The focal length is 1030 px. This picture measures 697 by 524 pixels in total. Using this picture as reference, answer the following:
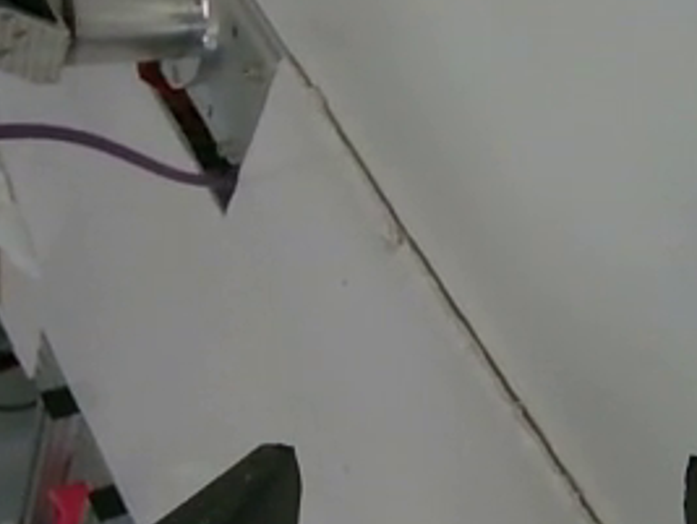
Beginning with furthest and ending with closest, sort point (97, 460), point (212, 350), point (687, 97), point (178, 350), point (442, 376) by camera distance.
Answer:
point (97, 460)
point (178, 350)
point (212, 350)
point (442, 376)
point (687, 97)

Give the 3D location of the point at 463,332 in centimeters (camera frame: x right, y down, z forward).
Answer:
(5.4, 3.3, 47.7)

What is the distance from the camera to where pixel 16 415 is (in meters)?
1.588

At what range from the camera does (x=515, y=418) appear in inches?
17.96

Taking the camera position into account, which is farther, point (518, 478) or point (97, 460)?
point (97, 460)

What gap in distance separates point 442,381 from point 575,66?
174 millimetres

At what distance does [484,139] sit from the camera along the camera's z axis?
44.3 cm

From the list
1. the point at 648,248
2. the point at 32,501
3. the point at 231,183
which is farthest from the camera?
the point at 32,501

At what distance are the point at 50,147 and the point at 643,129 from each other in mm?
616

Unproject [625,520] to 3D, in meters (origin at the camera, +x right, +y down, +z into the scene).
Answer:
(0.115, 0.108, 0.413)

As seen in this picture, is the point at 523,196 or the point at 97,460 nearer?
the point at 523,196

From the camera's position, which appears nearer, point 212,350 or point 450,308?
point 450,308

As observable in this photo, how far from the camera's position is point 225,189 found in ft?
2.105

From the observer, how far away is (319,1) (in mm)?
527

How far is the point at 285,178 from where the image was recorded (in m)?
0.578

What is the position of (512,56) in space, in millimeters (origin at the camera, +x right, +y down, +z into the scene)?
(67, -84, 419)

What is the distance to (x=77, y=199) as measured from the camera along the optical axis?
853 millimetres

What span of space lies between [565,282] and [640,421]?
65 millimetres

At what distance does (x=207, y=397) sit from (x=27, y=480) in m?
0.440

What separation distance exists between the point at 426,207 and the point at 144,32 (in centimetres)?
20.8

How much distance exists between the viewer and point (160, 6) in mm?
593

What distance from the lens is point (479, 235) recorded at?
0.457m

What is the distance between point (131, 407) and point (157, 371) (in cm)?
7.7
